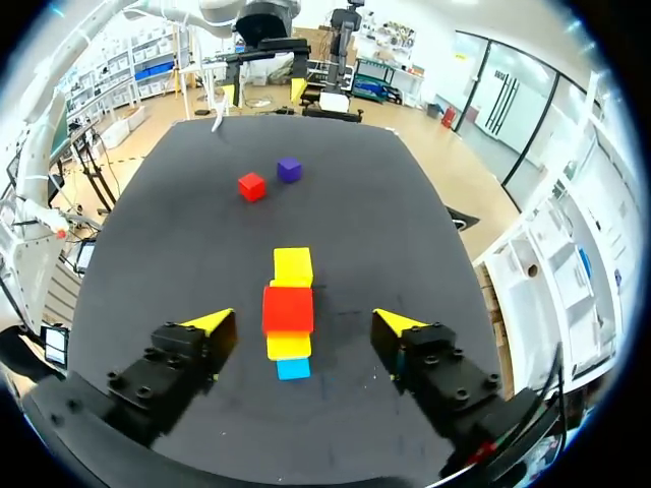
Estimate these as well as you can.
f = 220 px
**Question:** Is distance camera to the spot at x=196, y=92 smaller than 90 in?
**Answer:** No

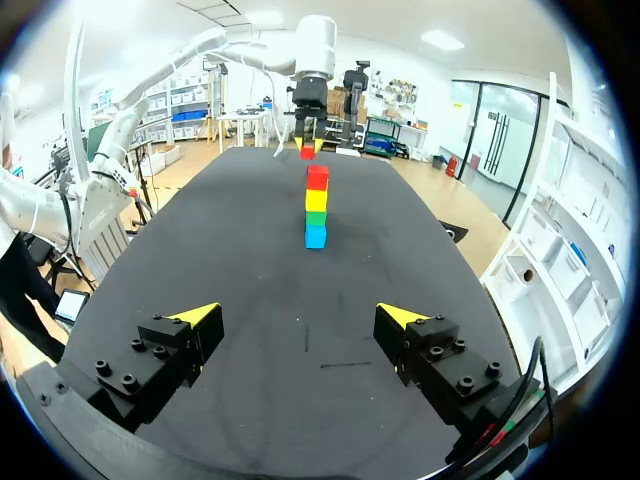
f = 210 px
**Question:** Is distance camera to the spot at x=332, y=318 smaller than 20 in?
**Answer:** Yes

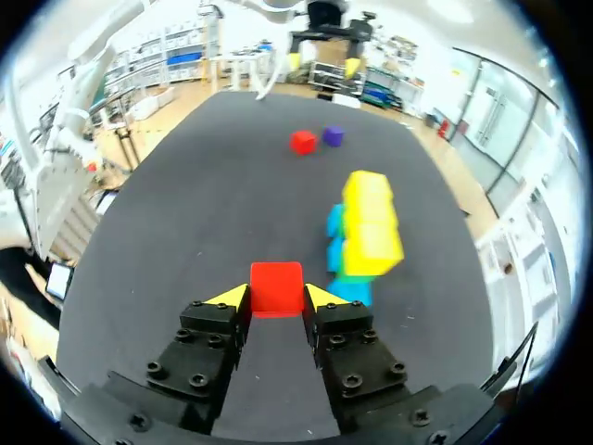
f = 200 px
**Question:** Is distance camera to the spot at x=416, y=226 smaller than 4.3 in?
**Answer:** No

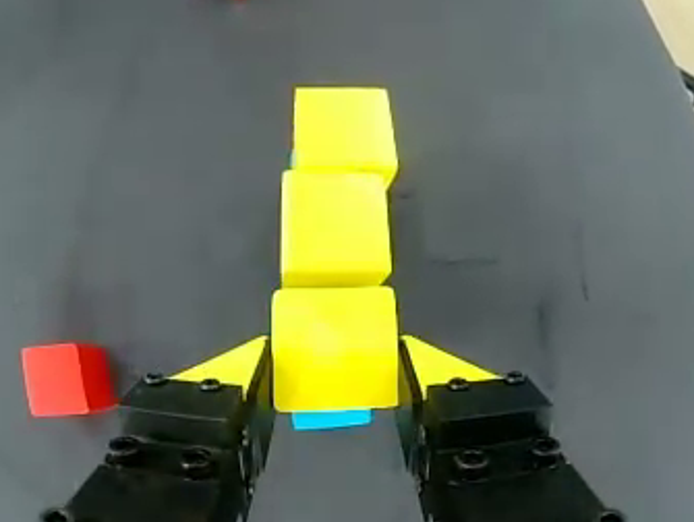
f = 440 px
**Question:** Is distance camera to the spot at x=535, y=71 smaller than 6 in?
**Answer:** No

